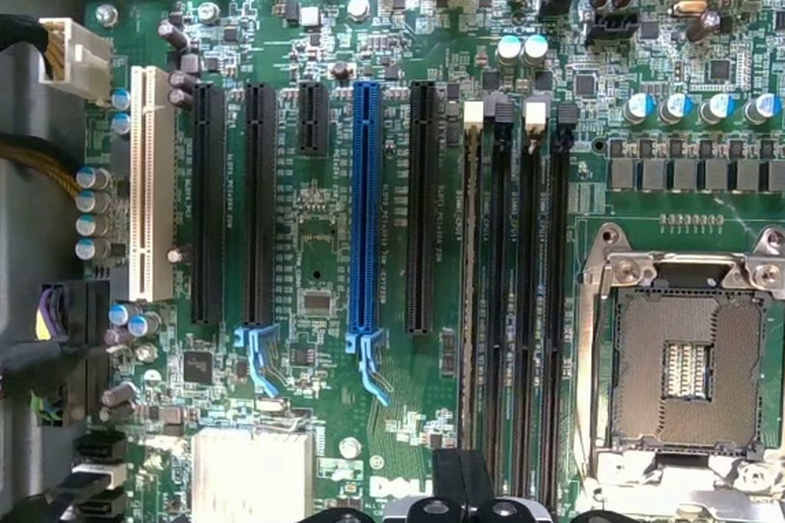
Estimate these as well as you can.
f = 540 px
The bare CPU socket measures 49 mm across.
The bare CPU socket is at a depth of 192 mm.
